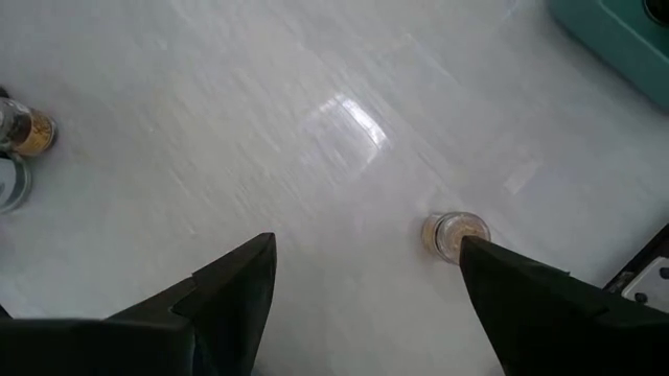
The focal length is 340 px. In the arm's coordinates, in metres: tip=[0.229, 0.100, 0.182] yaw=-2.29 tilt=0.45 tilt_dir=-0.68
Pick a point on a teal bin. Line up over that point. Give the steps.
Teal bin: pixel (619, 26)
Where the gripper would land: (355, 229)
Error right in the picture ≈ 0.204 m
Error up in the picture ≈ 0.160 m
Picture right, in the arm's axes = (cos(yaw), sin(yaw)) = (cos(-2.29), sin(-2.29)) = (-0.659, -0.752)
Picture up, in the arm's axes = (-sin(yaw), cos(yaw)) = (0.752, -0.659)
Move = error right × picture right + error up × picture up = 0.204 × (-0.659, -0.752) + 0.160 × (0.752, -0.659) = (-0.014, -0.259) m
Target = tip + move = (0.229, 0.100) + (-0.014, -0.259) = (0.215, -0.159) m
Length of the move = √((-0.014)² + (-0.259)²) = 0.259 m
Already lined up (within 0.02 m)? 0.259 ≥ 0.02, so no
